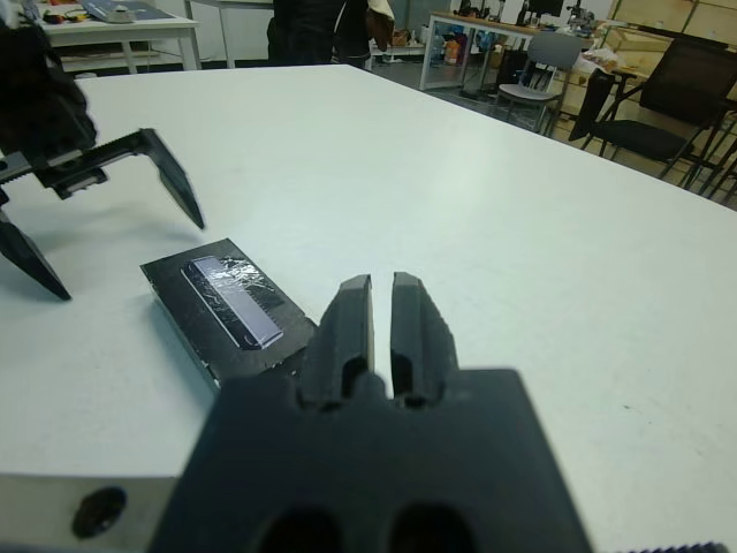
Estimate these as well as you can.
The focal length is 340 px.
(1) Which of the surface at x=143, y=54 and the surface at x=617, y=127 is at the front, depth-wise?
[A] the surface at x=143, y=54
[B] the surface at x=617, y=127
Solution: B
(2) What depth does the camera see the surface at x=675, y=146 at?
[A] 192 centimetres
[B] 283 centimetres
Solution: A
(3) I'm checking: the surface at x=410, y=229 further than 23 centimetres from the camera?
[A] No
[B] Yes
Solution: B
